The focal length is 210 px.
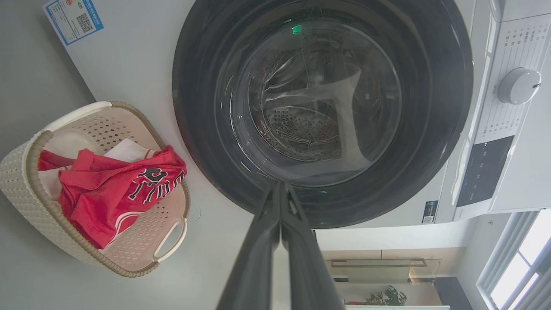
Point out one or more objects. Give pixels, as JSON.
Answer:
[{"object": "steel drum", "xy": [301, 124]}]

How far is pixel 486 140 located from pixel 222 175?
423mm

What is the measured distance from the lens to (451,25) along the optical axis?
22.2cm

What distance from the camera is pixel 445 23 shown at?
0.733 feet

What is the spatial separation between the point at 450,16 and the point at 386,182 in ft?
0.767

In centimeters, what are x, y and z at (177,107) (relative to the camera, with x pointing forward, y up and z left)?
(31.5, 6.7, 15.0)

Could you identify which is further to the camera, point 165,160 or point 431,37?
point 165,160

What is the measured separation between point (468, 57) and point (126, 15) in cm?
42.0

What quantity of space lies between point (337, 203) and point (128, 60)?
393 mm

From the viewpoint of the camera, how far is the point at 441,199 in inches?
14.21

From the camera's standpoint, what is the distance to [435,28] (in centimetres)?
23.0

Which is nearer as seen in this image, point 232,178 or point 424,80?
point 424,80

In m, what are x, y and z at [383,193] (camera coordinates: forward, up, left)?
(0.342, -0.067, -0.174)

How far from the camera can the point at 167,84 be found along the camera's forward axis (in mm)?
301

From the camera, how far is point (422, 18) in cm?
23.0

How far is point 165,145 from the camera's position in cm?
35.2

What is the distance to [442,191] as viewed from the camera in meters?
0.353
